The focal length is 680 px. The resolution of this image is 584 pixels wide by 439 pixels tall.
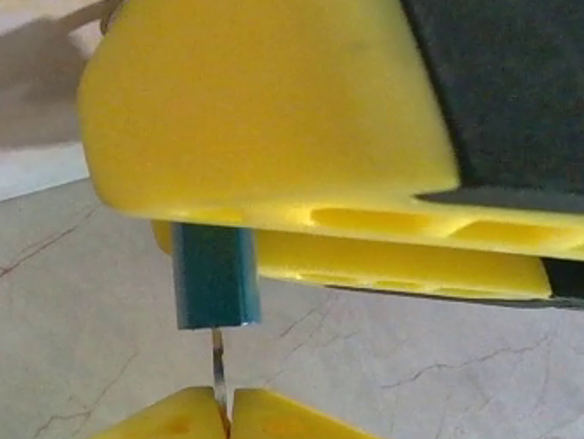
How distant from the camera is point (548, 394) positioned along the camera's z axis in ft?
0.73

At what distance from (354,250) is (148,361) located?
0.05 m

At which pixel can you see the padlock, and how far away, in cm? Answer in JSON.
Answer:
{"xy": [214, 280], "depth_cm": 8.0}

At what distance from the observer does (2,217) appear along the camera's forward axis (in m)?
0.12

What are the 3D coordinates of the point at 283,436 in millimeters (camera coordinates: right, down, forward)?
(-1, 25, 79)

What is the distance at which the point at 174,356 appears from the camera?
13.4 cm

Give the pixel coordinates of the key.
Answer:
(219,365)

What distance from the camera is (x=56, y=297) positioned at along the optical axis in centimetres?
12.3

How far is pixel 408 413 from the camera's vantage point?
17.3 cm

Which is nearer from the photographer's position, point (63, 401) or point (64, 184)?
point (63, 401)

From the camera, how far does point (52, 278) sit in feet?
0.41

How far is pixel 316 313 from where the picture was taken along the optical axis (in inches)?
6.69

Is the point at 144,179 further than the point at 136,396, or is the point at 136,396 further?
the point at 136,396

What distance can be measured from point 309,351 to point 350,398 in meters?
0.01

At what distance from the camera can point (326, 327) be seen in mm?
170

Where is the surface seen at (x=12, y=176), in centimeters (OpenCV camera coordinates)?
(-5.0, -0.8, 11.7)

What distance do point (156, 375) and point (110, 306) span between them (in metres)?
0.02
